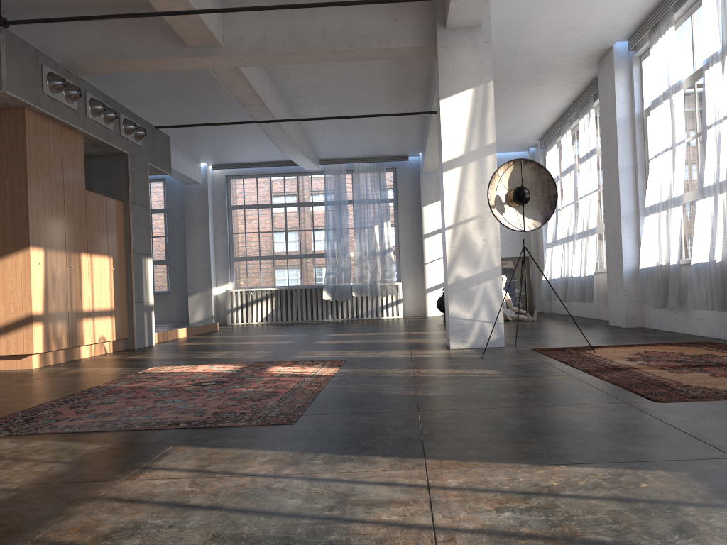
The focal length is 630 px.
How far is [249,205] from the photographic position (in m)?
15.8

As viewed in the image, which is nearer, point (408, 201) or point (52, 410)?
point (52, 410)

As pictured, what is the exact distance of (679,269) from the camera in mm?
7253

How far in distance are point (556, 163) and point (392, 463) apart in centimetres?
1186

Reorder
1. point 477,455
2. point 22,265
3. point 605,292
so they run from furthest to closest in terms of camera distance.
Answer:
point 605,292 → point 22,265 → point 477,455

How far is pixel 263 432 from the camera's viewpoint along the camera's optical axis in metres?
2.98

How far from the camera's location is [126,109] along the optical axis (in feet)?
28.5

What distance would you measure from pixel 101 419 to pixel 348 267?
11.9 m

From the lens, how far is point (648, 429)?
2717 mm

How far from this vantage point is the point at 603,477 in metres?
2.07

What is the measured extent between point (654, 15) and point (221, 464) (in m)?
7.72

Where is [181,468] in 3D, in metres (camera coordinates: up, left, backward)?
(-0.70, 0.80, -2.40)

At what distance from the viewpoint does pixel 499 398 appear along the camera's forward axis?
3.63 m

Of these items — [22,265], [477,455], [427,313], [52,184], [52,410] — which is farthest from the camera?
[427,313]

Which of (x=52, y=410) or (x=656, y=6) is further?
(x=656, y=6)

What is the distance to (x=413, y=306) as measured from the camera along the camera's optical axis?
15.7 m

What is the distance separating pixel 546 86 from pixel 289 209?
7.46m

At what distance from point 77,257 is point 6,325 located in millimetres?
1235

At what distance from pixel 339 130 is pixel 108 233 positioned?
5.83 metres

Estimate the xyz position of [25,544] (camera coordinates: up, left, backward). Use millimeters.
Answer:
(-700, 987, -1702)

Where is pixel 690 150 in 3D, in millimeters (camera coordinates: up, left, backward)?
(1601, -3527, -7390)

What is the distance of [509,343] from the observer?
7.10m

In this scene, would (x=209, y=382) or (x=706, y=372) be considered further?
(x=209, y=382)
